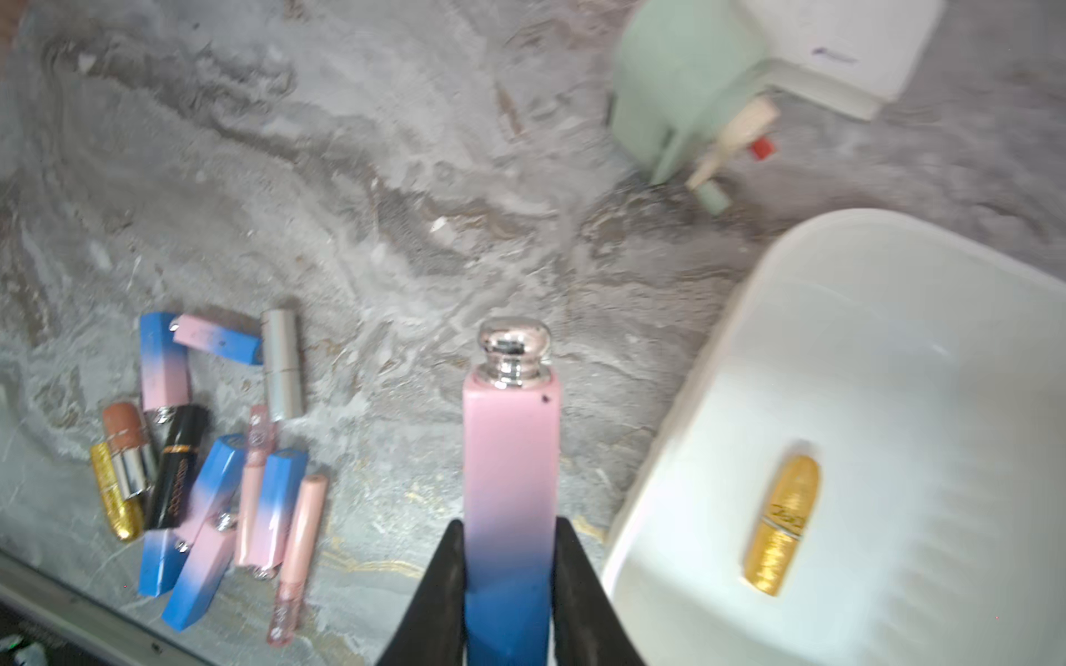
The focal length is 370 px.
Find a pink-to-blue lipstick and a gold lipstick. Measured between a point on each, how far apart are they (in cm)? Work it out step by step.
Pink-to-blue lipstick: at (510, 461), depth: about 7.3 cm
Gold lipstick: at (784, 519), depth: about 21.4 cm
Gap in the image plane: about 17.5 cm
Depth gap = 21.4 - 7.3 = 14.1 cm
Distance = sqrt(gap in the image plane^2 + depth gap^2) = sqrt(17.5^2 + 14.1^2) = 22.5 cm
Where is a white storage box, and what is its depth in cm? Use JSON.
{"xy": [894, 345], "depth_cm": 22.6}
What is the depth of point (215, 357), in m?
0.30
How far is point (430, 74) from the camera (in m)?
0.29
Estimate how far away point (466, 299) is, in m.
0.27
